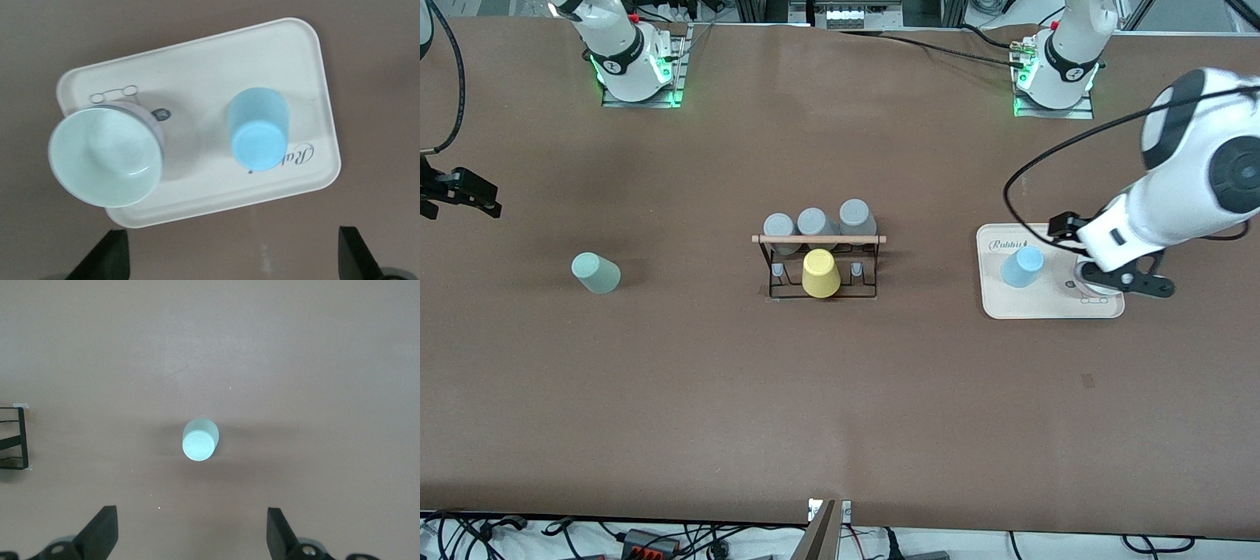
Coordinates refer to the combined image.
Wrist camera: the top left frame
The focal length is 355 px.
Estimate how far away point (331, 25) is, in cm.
39.5
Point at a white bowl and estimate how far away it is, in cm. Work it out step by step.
Pixel: (106, 156)
Opposite edges: (105, 108), (105, 206)
Size in the image = 206 − 108 = 98 px
Real size ≈ 11.2 cm
Depth = focal length × real size / size in the image = 355 × 11.2 / 98 = 40.6 cm
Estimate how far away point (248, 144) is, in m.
0.34
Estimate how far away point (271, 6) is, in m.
0.39
